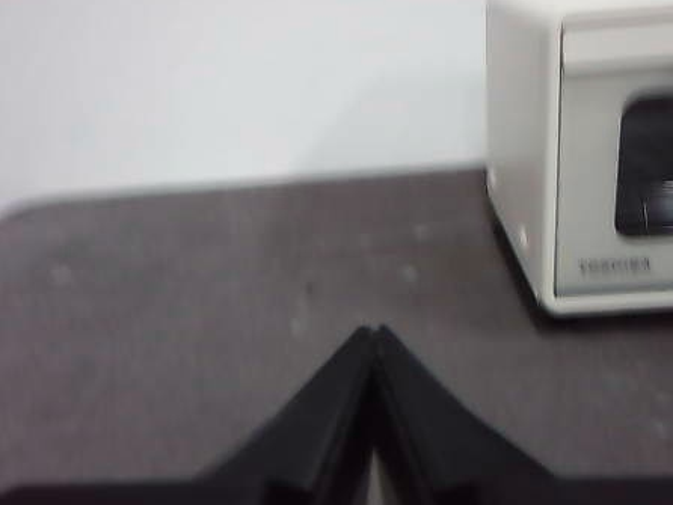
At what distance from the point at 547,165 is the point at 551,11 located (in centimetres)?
8.0

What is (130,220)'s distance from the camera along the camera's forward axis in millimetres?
689

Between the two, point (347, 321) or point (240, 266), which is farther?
point (240, 266)

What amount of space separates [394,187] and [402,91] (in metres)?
0.102

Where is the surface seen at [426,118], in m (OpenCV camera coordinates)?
(0.095, -0.143, 0.717)

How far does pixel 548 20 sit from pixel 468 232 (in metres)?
0.270

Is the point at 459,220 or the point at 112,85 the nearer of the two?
the point at 459,220

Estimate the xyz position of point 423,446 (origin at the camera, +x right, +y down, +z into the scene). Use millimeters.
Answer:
(11, 24, 87)

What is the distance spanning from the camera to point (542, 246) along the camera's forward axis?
0.392m

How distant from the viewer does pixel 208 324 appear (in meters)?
0.483

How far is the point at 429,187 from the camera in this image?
27.47 inches

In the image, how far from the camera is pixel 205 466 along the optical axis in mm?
354

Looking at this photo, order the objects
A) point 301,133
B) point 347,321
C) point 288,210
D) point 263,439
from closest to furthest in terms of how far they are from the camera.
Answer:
point 263,439, point 347,321, point 288,210, point 301,133

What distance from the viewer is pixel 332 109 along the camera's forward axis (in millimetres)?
716

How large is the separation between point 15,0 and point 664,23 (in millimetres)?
609

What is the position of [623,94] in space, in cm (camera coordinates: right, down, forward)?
(14.9, -8.2, 34.5)

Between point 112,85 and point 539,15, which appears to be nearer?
point 539,15

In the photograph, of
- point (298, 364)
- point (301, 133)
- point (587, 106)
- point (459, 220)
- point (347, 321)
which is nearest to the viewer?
point (587, 106)

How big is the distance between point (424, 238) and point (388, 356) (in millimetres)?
470

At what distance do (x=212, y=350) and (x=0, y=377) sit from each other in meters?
0.130

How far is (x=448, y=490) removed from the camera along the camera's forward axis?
68 millimetres

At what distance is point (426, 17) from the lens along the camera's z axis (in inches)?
26.35

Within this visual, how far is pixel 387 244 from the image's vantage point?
57.8 cm
